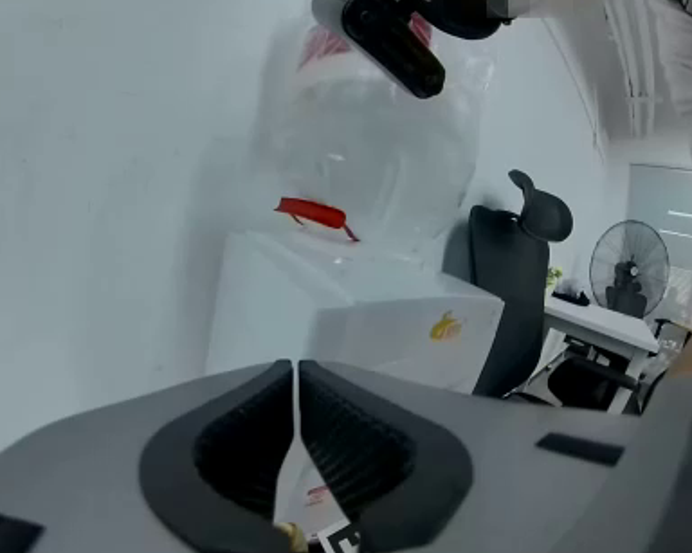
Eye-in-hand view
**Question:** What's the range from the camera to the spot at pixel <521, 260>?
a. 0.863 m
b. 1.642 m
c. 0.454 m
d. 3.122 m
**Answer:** a

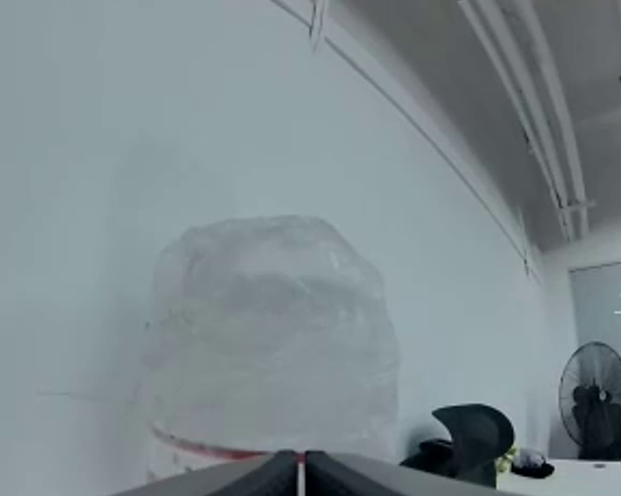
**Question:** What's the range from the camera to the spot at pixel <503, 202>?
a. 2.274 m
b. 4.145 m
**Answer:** a

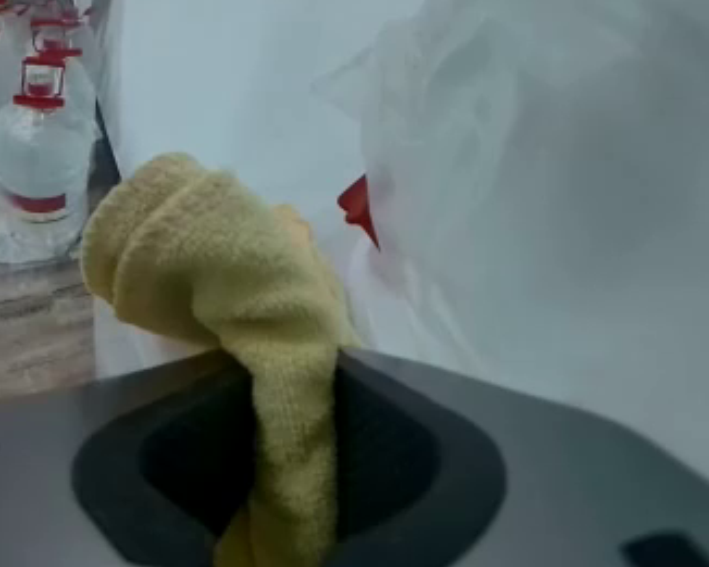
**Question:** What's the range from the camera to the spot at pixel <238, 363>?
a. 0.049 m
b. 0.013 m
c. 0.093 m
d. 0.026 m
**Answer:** c

